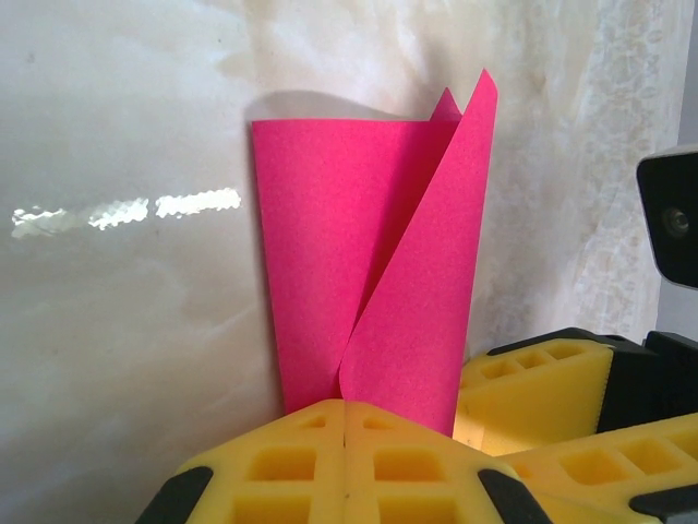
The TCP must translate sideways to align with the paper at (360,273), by 0.3 cm right.
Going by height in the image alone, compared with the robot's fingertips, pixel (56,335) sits higher.
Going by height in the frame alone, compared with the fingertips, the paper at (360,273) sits higher.
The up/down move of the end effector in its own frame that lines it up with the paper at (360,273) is 2.9 cm up.
